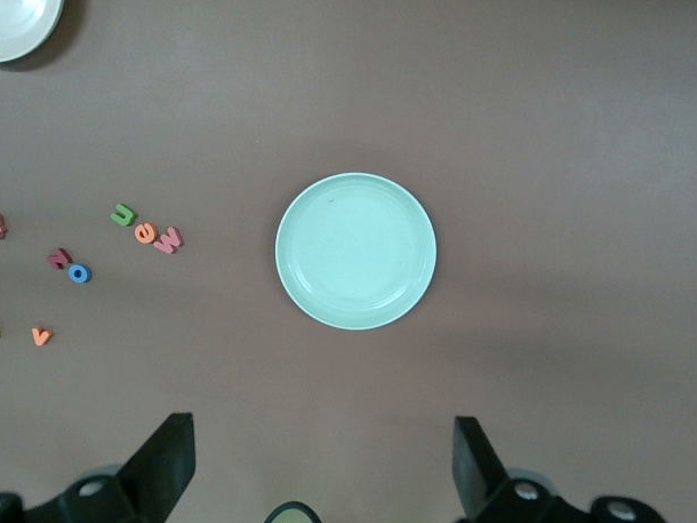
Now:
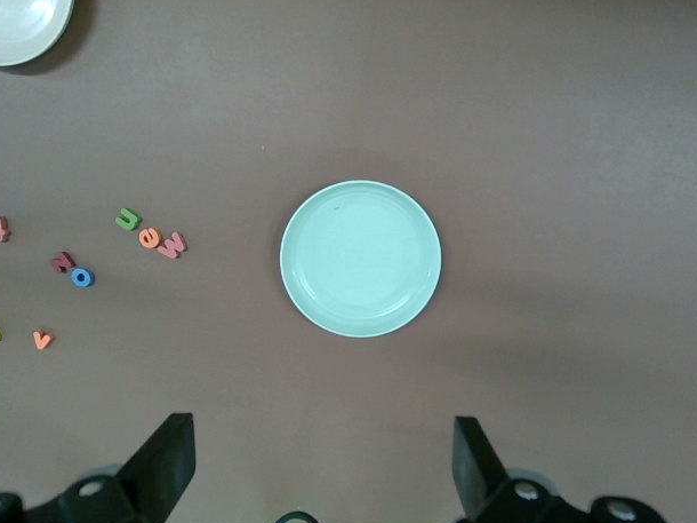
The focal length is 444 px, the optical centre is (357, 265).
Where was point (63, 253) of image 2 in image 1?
[60, 249]
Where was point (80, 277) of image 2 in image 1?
[77, 273]
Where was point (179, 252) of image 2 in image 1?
[175, 247]
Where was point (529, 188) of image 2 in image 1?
[524, 178]
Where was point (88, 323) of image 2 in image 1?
[86, 319]
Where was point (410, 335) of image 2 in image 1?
[407, 328]
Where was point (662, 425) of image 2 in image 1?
[658, 414]
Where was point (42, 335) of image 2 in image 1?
[41, 332]
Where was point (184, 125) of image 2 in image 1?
[178, 120]
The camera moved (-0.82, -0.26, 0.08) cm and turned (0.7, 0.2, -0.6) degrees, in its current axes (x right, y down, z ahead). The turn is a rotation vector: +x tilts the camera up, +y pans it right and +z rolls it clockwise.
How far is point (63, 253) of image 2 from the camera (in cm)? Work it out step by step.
Match in image 1: (60, 249)
Lens distortion: small
Without the rotation = (60, 249) rotated by (-0.7, -0.2, 0.6) degrees = (58, 251)
Disparity in x = 58 - 63 = -5 px, too small to triangulate
Depth ≈ 57.9 cm
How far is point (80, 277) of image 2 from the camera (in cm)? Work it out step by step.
Match in image 1: (77, 273)
Lens distortion: small
Without the rotation = (77, 273) rotated by (-0.7, -0.2, 0.6) degrees = (75, 276)
Disparity in x = 75 - 80 = -5 px, too small to triangulate
Depth ≈ 58.6 cm
